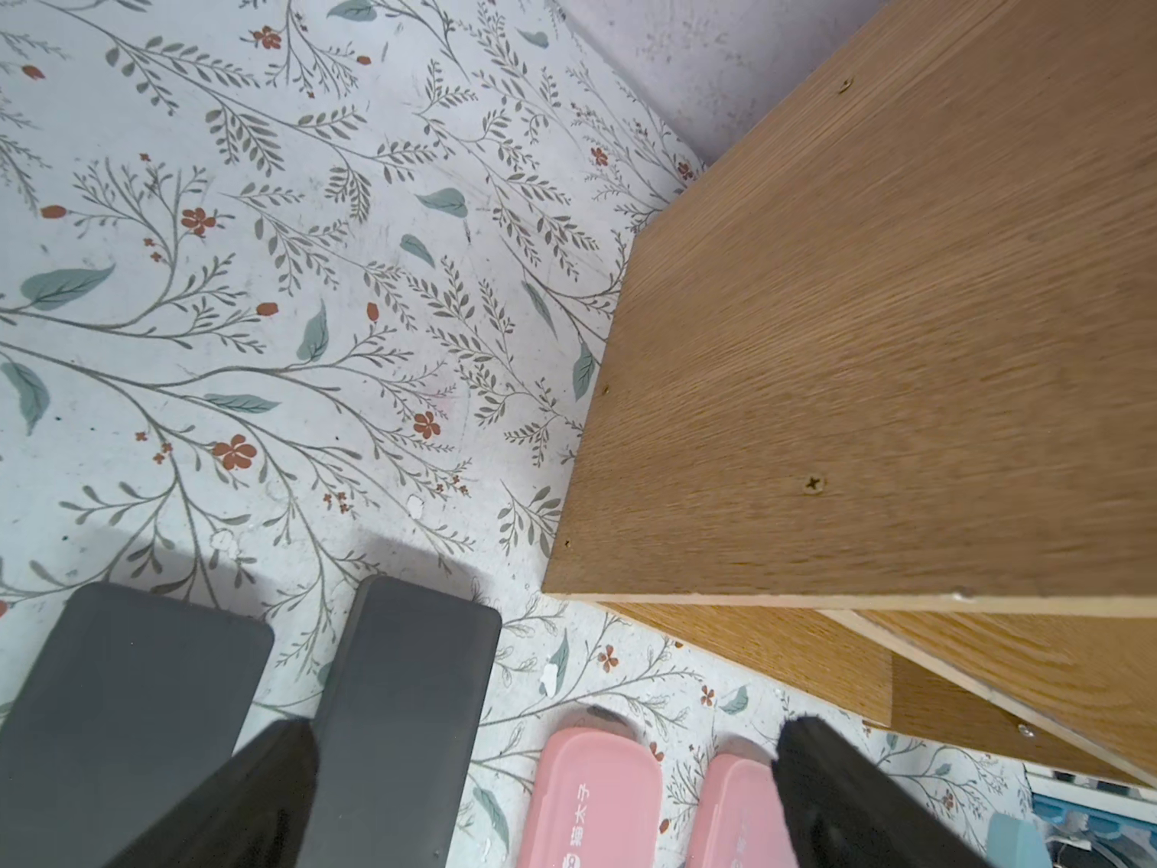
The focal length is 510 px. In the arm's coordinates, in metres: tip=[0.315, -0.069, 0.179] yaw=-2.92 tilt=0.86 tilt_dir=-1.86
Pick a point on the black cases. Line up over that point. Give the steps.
Black cases: pixel (401, 714)
Spot straight below the gripper: (389, 662)
Offset right in the picture ≈ 0.007 m
Offset up in the picture ≈ -0.020 m
Picture right, in the arm's axes = (cos(yaw), sin(yaw)) = (cos(-2.92), sin(-2.92)) = (-0.976, -0.220)
Picture up, in the arm's axes = (-sin(yaw), cos(yaw)) = (0.220, -0.976)
Move = offset right × picture right + offset up × picture up = 0.007 × (-0.976, -0.220) + (-0.020) × (0.220, -0.976) = (-0.011, 0.018) m
Target = tip + move = (0.315, -0.069) + (-0.011, 0.018) = (0.304, -0.051) m
Distance to move = √((-0.011)² + 0.018²) = 0.021 m
Lined up before the move (within 0.02 m)? 0.021 ≥ 0.02, so no
